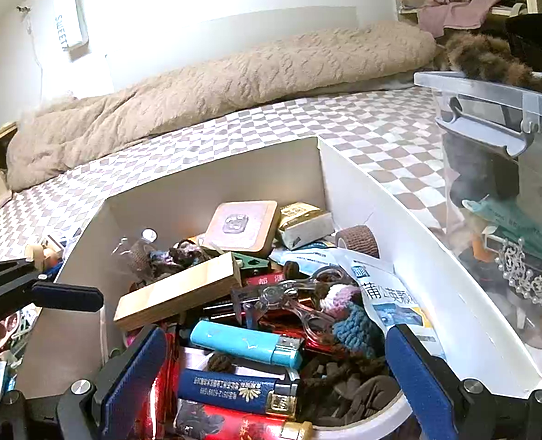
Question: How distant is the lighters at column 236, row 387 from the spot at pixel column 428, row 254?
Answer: 13.0 cm

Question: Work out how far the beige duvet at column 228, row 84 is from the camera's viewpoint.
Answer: 87.8 cm

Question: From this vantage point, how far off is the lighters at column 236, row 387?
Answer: 13.3 cm

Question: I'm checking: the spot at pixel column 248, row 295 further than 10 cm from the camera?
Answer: yes

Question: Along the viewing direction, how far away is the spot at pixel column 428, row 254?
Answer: 14.2 cm

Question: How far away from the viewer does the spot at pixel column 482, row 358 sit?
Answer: 9.5 cm

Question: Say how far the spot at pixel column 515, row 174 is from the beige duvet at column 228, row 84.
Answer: 89.6 cm

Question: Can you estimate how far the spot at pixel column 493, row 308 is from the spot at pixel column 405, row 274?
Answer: 8.7 cm

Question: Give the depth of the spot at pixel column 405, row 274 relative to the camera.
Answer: 17.7 cm

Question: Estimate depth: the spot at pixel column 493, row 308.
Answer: 9.0 cm

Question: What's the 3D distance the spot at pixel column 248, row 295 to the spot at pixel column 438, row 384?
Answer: 15.1 cm

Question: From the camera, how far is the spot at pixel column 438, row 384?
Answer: 6.3 cm

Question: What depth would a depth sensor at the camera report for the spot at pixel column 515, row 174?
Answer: 15.9 cm

